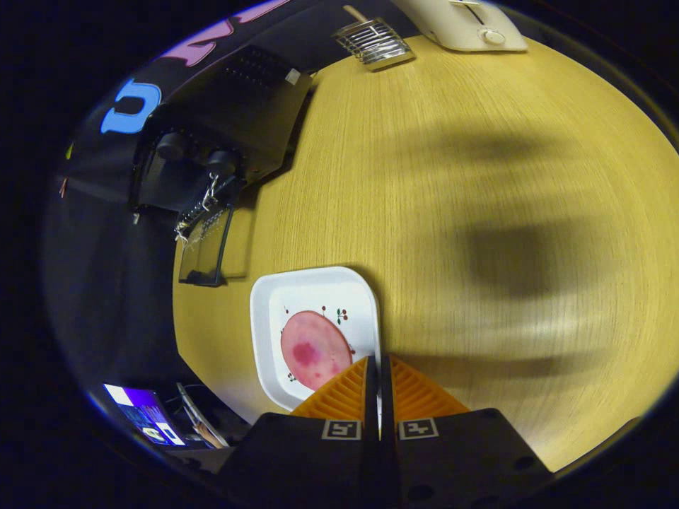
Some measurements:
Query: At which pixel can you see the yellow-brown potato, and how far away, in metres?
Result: no yellow-brown potato in this image
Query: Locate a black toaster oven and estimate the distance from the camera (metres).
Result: x=225, y=134, 0.191 metres
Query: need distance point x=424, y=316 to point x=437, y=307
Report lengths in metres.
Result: 0.012 metres
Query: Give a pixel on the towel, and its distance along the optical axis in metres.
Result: no towel in view
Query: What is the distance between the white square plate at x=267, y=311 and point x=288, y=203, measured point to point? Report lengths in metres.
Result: 0.138 metres
